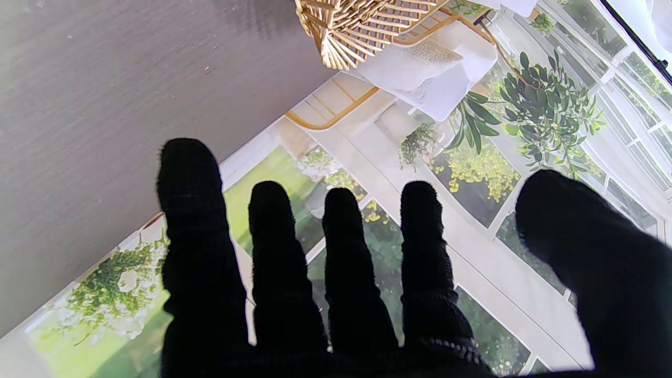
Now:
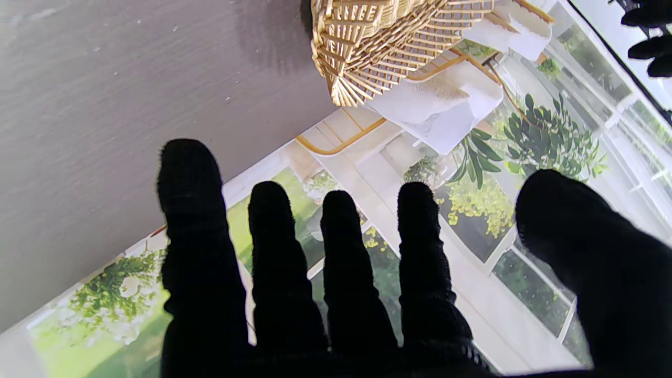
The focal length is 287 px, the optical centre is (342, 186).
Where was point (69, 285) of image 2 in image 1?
[63, 285]
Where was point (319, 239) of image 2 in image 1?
[319, 219]
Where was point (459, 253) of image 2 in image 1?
[462, 220]
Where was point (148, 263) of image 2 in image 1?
[145, 255]
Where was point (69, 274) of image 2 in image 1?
[62, 273]
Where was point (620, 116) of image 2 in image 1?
[615, 70]
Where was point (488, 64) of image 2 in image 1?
[480, 23]
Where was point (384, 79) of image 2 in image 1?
[375, 38]
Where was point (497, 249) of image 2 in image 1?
[500, 213]
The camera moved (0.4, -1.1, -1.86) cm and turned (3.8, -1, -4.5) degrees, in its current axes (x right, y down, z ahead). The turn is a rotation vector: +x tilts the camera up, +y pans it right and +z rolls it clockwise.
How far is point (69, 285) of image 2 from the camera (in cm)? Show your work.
In image 1: (63, 285)
Lens distortion: small
Without the rotation = (63, 285) rotated by (-3.8, 1, 4.5) degrees = (59, 282)
Parallax in x = 59 - 69 = -10 px
Pixels from centre = 59 - 342 = -283 px
Depth = (focal length * move right - pixels from centre * move ahead) / parallax = (287 * 0.4 - (-283) * (-1.86)) / (-10) = (114.8 - 526.38) / (-10) = -411.58 / (-10) = 41.2 cm
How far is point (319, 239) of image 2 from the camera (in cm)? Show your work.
In image 1: (319, 219)
Lens distortion: small
Without the rotation = (319, 219) rotated by (-3.8, 1, 4.5) degrees = (321, 237)
Parallax in x = 321 - 319 = 2 px, too small to triangulate
Depth by eye ≈ 50.6 cm
